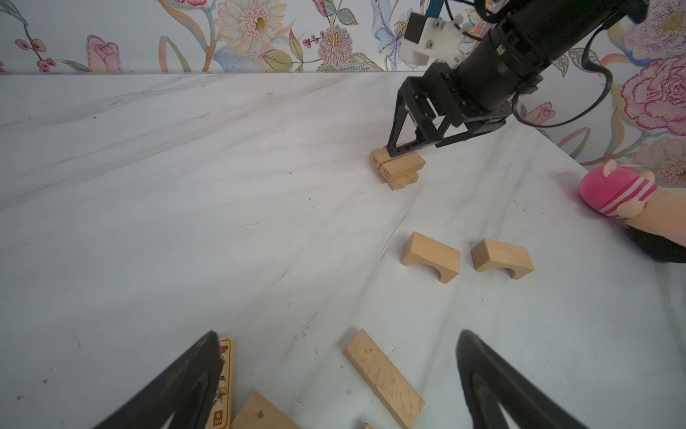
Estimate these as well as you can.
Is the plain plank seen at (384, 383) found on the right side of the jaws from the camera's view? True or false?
true
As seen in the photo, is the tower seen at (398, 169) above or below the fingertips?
The tower seen at (398, 169) appears above the fingertips in the photo.
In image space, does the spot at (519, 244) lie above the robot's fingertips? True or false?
True.
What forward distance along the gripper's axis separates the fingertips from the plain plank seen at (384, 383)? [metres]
About 0.061 m, forward only.
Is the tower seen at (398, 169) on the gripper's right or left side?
Easy: right.
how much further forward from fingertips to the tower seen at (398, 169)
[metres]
Roughly 0.282 m.
